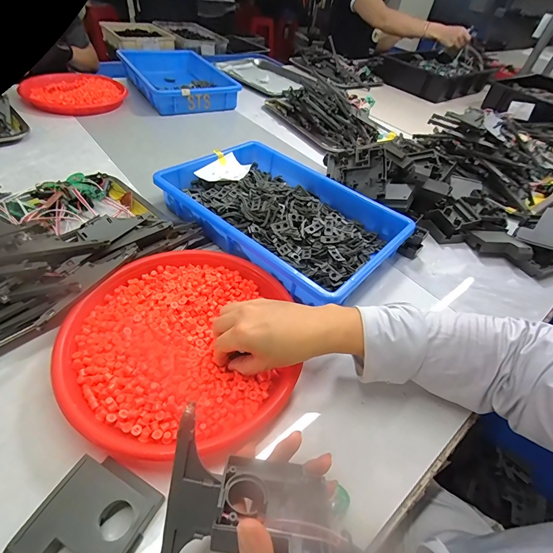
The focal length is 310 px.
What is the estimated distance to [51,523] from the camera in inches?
8.94

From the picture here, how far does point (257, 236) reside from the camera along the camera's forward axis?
469 millimetres

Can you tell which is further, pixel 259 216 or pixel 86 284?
pixel 259 216

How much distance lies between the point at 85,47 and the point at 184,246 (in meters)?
1.09

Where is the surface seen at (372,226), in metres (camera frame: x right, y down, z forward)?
(0.170, -0.088, 0.558)

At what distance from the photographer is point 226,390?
327 mm

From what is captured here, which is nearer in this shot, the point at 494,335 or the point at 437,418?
the point at 494,335

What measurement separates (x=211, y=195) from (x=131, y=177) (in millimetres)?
206

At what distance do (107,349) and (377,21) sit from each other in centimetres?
176.0

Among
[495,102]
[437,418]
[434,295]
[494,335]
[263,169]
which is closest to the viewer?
[494,335]

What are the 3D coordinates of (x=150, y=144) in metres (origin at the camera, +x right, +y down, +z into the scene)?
(-0.285, -0.298, 0.711)

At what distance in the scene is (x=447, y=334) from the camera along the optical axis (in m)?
0.30

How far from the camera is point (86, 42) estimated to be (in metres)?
1.07

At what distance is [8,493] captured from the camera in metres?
0.26

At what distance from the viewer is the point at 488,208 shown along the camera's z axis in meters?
0.63

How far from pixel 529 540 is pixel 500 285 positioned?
0.38m

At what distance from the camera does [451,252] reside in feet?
1.88

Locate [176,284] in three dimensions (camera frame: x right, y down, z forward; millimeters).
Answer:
(-130, 10, 410)

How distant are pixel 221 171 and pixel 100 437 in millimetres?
463

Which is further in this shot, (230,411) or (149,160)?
(149,160)

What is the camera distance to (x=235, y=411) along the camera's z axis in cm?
31.4

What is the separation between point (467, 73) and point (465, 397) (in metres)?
1.65

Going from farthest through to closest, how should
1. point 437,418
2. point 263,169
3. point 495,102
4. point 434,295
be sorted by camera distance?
1. point 495,102
2. point 263,169
3. point 434,295
4. point 437,418
